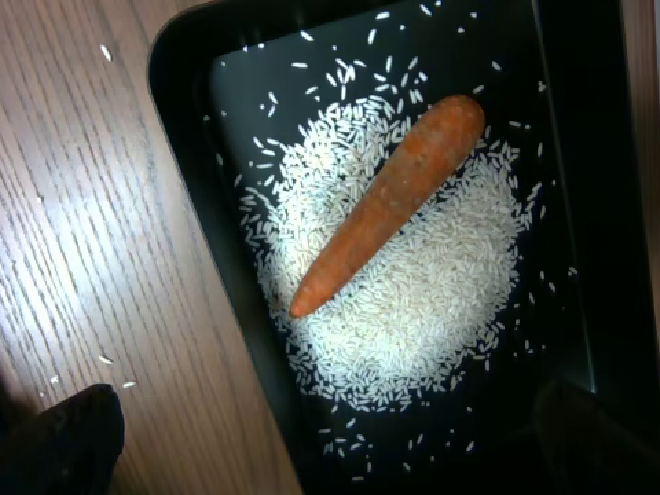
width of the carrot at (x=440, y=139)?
2.2 centimeters
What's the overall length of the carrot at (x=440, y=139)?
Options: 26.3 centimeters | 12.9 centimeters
12.9 centimeters
